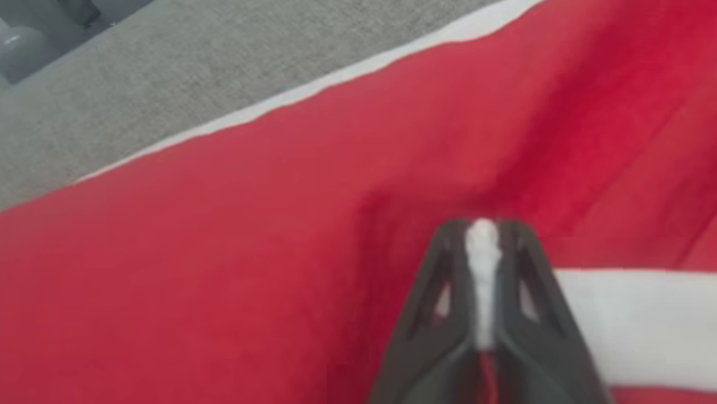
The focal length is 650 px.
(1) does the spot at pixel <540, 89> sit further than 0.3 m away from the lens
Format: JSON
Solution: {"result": false}
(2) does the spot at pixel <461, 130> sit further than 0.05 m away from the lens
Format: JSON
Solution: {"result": true}
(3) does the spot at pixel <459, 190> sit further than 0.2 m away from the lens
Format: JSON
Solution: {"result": false}
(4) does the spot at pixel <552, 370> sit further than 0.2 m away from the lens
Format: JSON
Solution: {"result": false}
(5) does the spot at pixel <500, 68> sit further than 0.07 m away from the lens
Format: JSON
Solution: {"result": true}
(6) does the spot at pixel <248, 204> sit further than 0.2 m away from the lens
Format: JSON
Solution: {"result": false}
